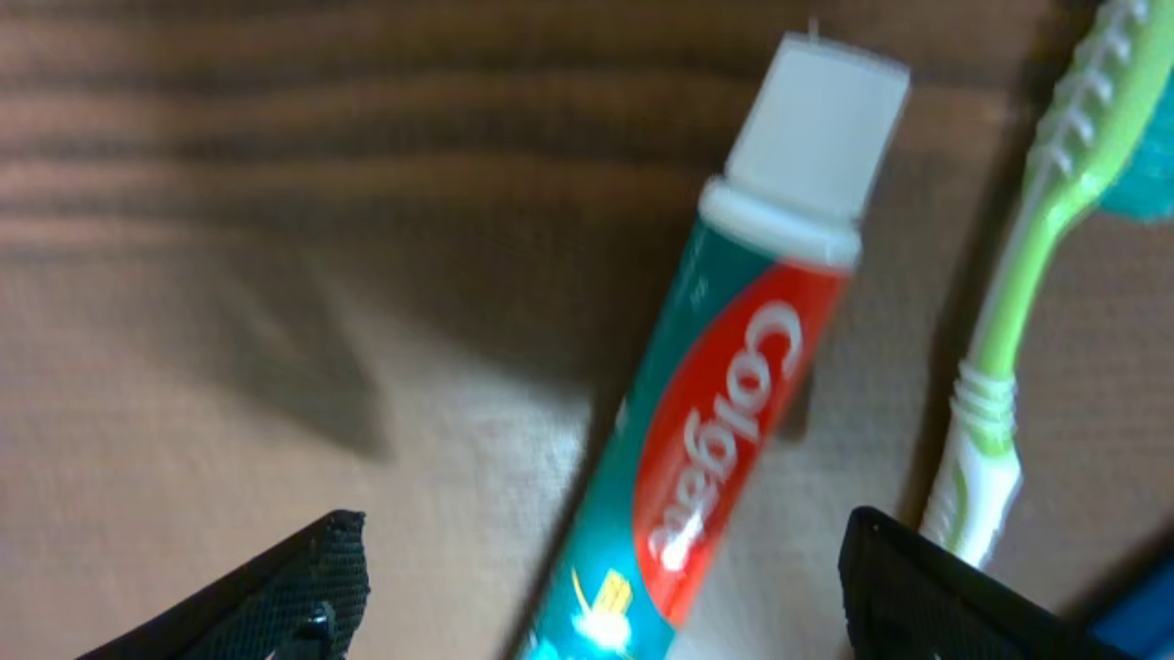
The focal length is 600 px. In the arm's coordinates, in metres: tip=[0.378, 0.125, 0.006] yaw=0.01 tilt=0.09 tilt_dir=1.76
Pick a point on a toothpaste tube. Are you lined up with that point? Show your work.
Toothpaste tube: pixel (773, 250)
Where the gripper would land: (584, 535)
Gap right in the image ~ 0.023 m
Gap up in the image ~ 0.048 m
Image right, in the arm's axes = (cos(yaw), sin(yaw)) = (cos(0.01), sin(0.01)) = (1.000, 0.010)
Image up, in the arm's axes = (-sin(yaw), cos(yaw)) = (-0.010, 1.000)
Move = gap right * image right + gap up * image up = 0.023 * (1.000, 0.010) + 0.048 * (-0.010, 1.000) = (0.023, 0.048) m
New position = tip + move = (0.378, 0.125) + (0.023, 0.048) = (0.401, 0.173) m
Distance to move = sqrt(0.023**2 + 0.048**2) = 0.053 m
Lined up (within 0.02 m)? 0.053 >= 0.02, so no
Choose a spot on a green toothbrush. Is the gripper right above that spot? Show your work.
Green toothbrush: pixel (1103, 149)
Where the gripper would land: (584, 535)
Gap right in the image ~ 0.067 m
Gap up in the image ~ 0.061 m
Image right, in the arm's axes = (cos(yaw), sin(yaw)) = (cos(0.01), sin(0.01)) = (1.000, 0.010)
Image up, in the arm's axes = (-sin(yaw), cos(yaw)) = (-0.010, 1.000)
Move = gap right * image right + gap up * image up = 0.067 * (1.000, 0.010) + 0.061 * (-0.010, 1.000) = (0.066, 0.062) m
New position = tip + move = (0.378, 0.125) + (0.066, 0.062) = (0.444, 0.187) m
Distance to move = sqrt(0.066**2 + 0.062**2) = 0.091 m
Lined up (within 0.02 m)? 0.091 >= 0.02, so no
